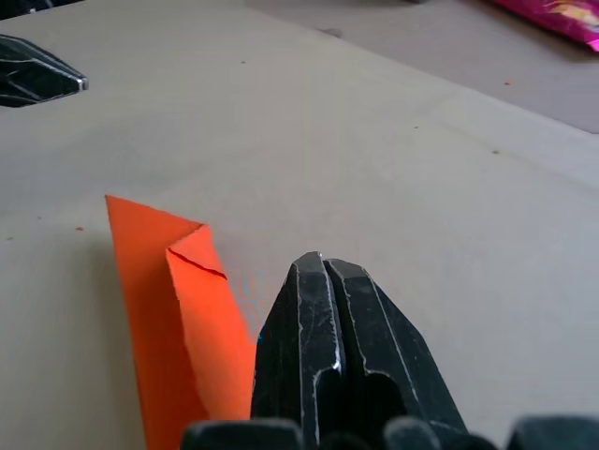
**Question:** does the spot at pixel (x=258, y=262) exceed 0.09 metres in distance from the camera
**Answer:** Yes.

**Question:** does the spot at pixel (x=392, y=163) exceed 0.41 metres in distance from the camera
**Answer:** No.

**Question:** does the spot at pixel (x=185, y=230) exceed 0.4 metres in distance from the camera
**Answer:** No.

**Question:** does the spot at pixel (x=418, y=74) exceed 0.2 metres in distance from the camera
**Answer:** Yes.

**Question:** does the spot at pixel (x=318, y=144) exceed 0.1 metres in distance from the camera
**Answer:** Yes.

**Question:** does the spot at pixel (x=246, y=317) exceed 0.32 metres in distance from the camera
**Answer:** No.

